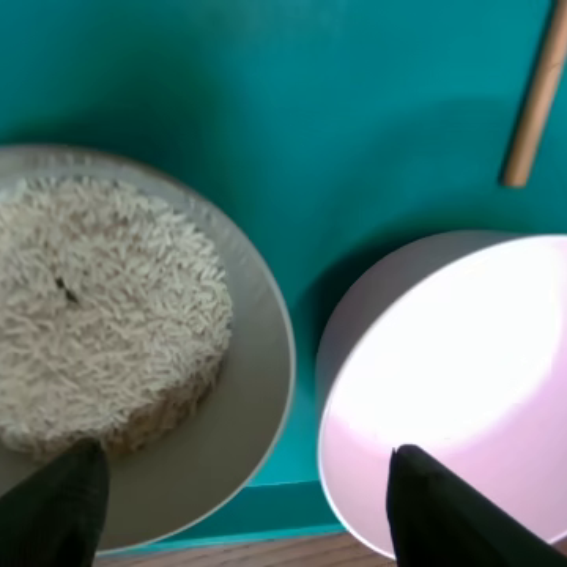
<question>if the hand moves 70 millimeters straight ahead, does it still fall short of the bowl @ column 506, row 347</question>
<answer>Yes.</answer>
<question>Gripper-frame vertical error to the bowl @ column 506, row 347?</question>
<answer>Down 31 millimeters.</answer>
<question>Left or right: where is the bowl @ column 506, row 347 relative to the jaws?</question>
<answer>Right.</answer>
